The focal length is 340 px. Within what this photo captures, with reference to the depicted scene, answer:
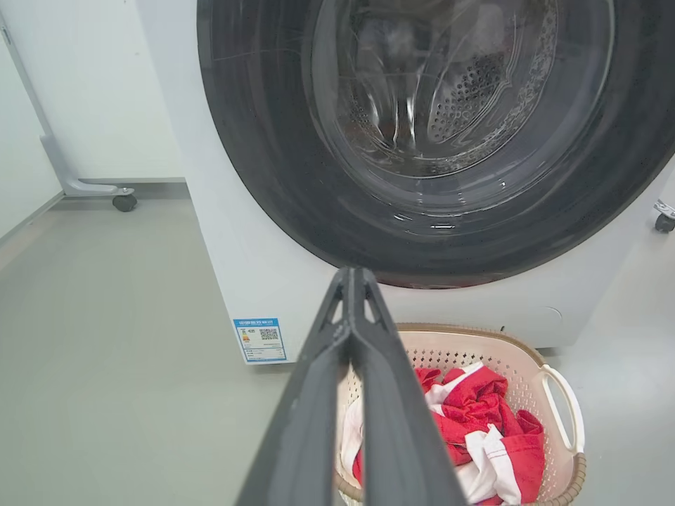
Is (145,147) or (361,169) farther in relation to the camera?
(145,147)

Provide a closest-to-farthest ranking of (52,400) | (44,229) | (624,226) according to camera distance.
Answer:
(624,226), (52,400), (44,229)

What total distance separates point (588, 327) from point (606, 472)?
0.321 meters

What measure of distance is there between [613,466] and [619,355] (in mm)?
252

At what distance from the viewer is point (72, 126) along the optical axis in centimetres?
101.4

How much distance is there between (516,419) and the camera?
1.524ft

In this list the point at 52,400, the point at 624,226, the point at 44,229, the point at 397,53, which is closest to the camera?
the point at 397,53

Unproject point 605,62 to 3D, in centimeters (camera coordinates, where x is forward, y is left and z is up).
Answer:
(33.7, -27.3, 19.5)

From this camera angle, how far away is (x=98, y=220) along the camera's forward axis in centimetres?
105.9

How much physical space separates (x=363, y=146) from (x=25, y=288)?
89.9cm

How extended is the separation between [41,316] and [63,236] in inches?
13.56

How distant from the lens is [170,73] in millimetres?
337

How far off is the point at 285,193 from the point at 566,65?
0.329 m

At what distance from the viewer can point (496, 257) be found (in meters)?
0.438

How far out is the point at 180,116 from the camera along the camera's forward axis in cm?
36.0

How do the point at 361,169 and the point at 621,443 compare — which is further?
the point at 621,443

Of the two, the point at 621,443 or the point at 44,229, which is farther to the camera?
the point at 44,229

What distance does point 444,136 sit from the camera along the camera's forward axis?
1.354 ft

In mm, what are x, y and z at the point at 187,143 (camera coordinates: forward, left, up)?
(375, 160, 118)

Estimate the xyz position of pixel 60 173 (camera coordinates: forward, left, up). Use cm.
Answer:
(107.9, 86.4, 24.9)

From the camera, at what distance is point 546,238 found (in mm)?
430

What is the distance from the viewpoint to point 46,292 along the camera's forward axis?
797 millimetres

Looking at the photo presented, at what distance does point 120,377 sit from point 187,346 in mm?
123
